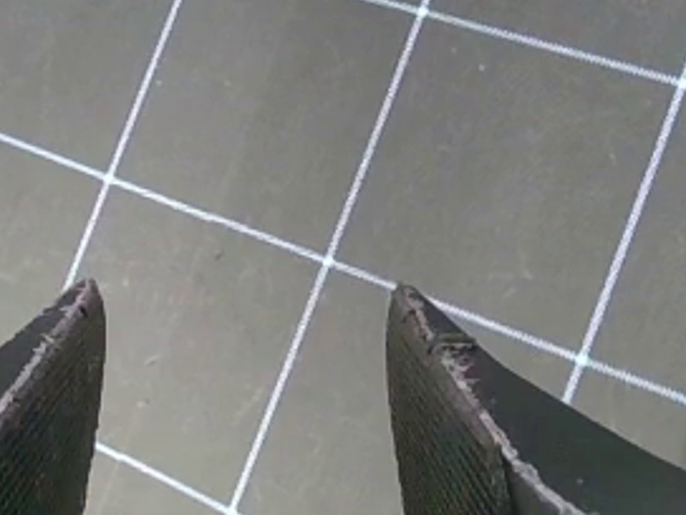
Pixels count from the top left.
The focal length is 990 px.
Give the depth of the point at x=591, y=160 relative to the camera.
about 378 millimetres
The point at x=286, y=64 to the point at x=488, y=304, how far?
about 131 millimetres
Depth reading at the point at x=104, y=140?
about 437 millimetres
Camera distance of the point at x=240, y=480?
about 404 millimetres
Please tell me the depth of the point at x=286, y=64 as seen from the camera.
about 416 millimetres
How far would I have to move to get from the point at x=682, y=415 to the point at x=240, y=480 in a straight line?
about 170 millimetres
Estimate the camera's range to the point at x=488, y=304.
about 384 millimetres
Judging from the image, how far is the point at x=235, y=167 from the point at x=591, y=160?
about 144 millimetres
